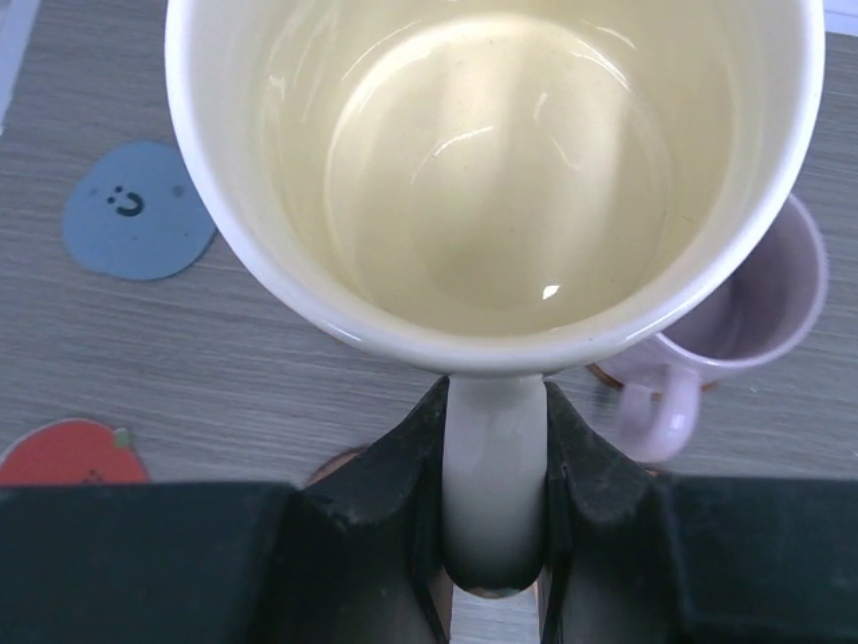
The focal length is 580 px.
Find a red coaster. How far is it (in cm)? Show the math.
Location: (75, 452)
Edge pixels: (3, 453), (132, 450)
Span in the image = √((132 − 3)² + (453 − 450)²) = 129 px
True span ≈ 6.8 cm
Distance = focal length × true span ÷ span in the image = 580 × 6.8 ÷ 129 = 30.6 cm
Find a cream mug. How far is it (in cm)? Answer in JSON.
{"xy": [494, 171], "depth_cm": 12.5}
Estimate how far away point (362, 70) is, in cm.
11.9
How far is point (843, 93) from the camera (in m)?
0.365
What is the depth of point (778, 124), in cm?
8.6
